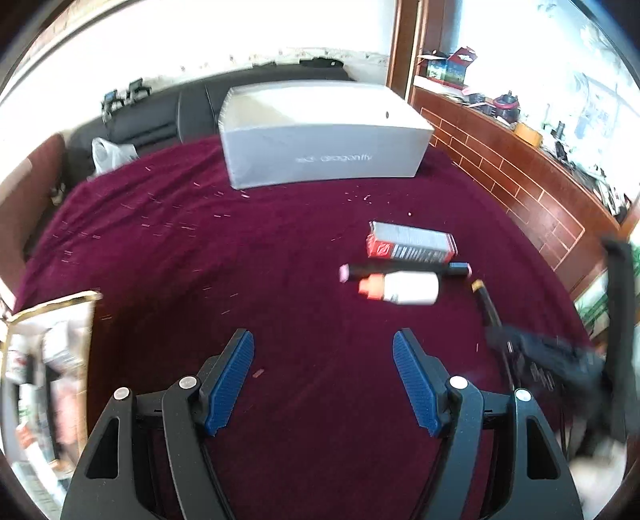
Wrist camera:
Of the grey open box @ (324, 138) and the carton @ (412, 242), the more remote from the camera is the grey open box.
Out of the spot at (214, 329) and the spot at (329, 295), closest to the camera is the spot at (214, 329).
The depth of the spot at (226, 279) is two hundred twenty-six millimetres.
